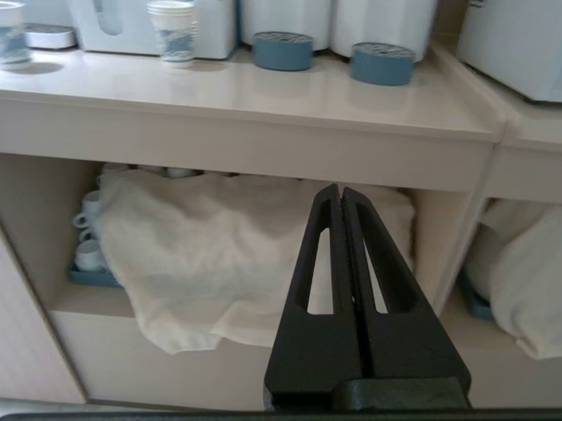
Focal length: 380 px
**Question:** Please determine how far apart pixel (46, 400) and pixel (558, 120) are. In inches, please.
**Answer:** 54.9

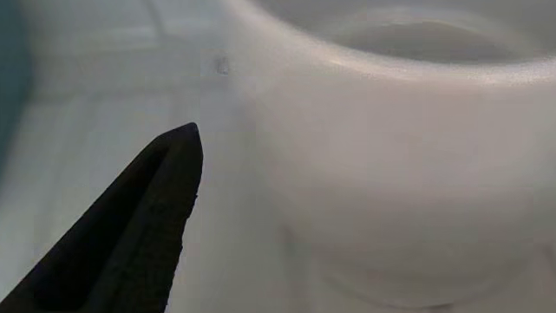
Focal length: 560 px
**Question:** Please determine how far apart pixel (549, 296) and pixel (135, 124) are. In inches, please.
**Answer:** 5.3

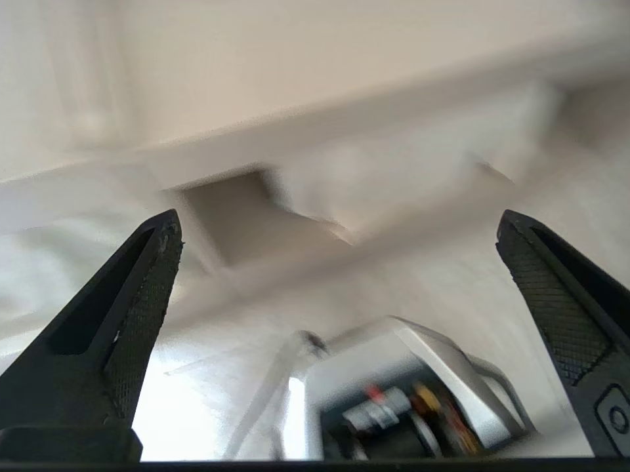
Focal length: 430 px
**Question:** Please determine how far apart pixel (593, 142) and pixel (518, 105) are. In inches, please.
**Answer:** 11.8

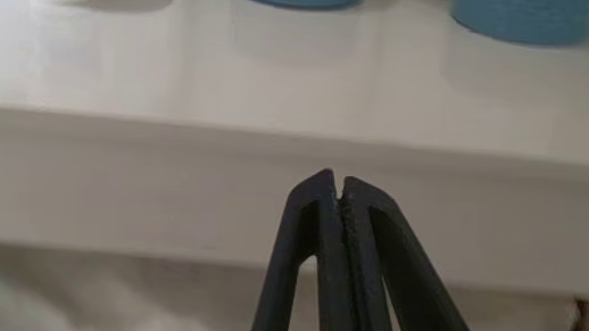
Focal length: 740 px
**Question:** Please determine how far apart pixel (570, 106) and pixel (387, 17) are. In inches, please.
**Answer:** 7.5

